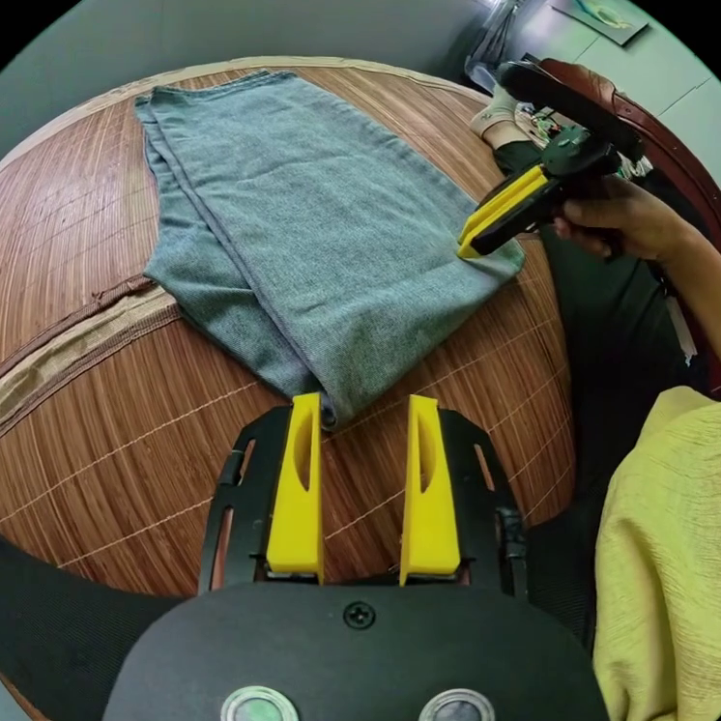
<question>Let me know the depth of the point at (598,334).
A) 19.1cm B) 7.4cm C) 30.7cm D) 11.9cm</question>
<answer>C</answer>
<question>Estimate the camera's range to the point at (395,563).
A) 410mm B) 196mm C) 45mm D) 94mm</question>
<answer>B</answer>
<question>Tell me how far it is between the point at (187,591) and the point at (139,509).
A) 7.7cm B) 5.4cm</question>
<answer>A</answer>
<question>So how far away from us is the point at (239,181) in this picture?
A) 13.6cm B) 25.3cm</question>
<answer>B</answer>
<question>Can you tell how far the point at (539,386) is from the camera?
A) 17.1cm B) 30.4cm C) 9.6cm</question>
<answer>B</answer>
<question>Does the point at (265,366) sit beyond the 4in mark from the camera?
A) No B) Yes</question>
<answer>B</answer>
